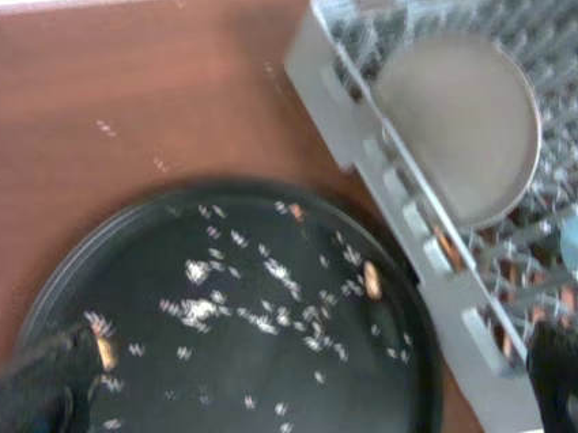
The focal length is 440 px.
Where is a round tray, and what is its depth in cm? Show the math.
Position in the image: (212, 277)
Opposite edges: (33, 306), (423, 306)
Apparent size = 423 − 33 = 390 px
Physical size ≈ 34.6 cm
Depth = focal length × physical size / apparent size = 440 × 34.6 / 390 = 39.0 cm
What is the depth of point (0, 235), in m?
0.380
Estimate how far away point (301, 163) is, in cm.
49.8
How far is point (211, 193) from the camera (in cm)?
43.3
